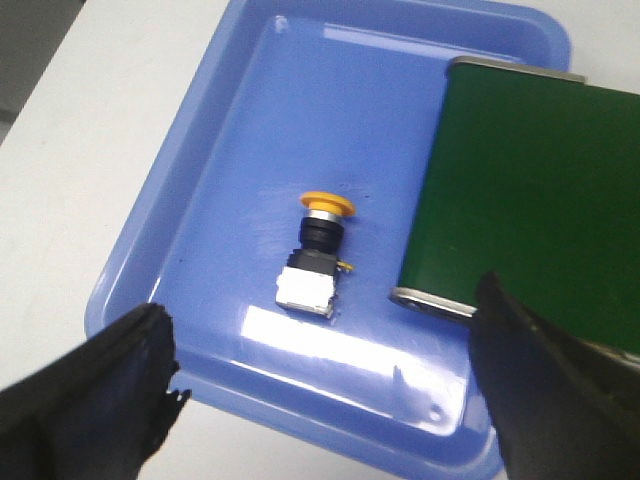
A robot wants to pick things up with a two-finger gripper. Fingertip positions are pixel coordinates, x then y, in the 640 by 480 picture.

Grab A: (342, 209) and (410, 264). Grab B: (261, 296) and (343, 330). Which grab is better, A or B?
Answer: B

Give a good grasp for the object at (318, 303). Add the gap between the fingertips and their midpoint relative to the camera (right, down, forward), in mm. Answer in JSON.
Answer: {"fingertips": [[258, 272], [372, 239]], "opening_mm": 80, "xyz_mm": [-4, 26, 333]}

